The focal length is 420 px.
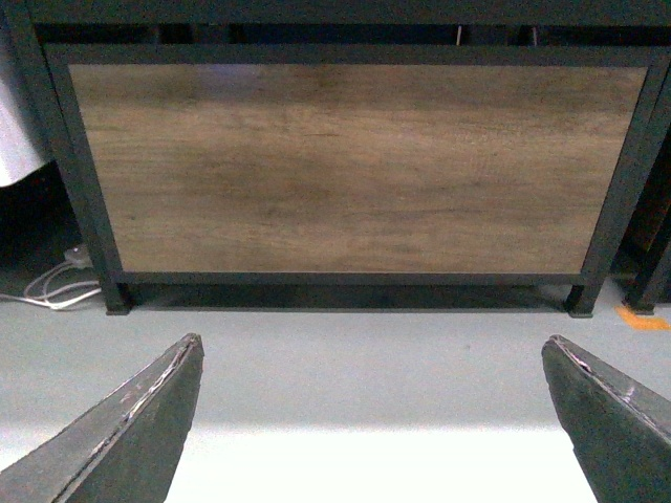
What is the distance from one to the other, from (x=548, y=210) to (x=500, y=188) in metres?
0.109

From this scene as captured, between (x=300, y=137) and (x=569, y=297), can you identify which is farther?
(x=569, y=297)

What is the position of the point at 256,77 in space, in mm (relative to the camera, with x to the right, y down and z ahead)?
(-123, -279, 645)

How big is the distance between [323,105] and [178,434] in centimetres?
64.5

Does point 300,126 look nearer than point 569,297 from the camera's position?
Yes

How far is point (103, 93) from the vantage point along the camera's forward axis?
2.170ft

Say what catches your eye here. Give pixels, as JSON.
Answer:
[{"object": "grey floor", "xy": [356, 356]}]

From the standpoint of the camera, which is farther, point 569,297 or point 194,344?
point 569,297

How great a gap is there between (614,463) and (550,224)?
797 millimetres

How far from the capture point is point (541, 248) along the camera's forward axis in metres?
0.813

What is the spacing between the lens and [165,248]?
81.7 centimetres

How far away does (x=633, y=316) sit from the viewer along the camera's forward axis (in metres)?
0.904

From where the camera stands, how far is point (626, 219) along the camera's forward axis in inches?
30.81

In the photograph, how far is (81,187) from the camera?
2.454 ft

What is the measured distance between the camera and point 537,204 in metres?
0.762

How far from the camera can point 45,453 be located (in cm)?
6.4

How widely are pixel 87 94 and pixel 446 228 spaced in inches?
25.71

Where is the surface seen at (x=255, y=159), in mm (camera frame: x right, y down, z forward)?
(-138, -166, 716)
